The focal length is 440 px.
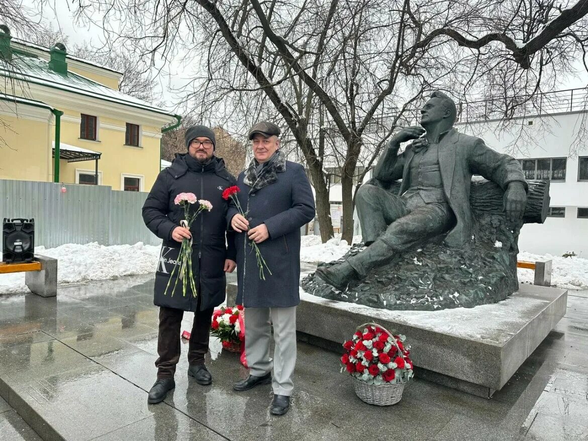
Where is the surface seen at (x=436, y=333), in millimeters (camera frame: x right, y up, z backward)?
(1041, -825, -3217)

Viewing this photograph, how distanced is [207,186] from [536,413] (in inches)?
105

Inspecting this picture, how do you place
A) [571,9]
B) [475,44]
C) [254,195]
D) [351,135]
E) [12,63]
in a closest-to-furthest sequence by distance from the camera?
[254,195] → [12,63] → [571,9] → [475,44] → [351,135]

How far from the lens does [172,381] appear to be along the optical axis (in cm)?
300

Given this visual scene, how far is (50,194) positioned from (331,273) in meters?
8.44

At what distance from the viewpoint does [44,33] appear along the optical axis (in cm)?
596

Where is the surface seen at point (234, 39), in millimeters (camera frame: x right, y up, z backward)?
(-1098, 3359, -8219)

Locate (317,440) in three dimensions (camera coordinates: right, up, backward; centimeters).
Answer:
(13, -121, -244)

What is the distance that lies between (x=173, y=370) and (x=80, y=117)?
51.9ft

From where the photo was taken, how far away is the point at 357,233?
18.6 meters

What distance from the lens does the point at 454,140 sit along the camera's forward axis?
15.1 ft

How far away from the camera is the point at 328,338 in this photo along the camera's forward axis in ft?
12.7

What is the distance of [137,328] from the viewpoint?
4680mm

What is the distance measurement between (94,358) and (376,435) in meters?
2.44

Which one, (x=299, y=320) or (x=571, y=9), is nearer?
(x=299, y=320)

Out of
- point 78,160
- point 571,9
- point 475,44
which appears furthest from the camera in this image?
point 78,160

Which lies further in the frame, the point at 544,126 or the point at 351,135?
the point at 544,126

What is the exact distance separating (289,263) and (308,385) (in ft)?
3.31

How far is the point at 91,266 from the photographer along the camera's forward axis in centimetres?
788

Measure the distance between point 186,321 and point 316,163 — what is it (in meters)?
7.61

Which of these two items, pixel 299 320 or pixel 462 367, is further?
pixel 299 320

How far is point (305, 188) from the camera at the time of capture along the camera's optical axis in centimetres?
285

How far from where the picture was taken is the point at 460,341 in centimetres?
310
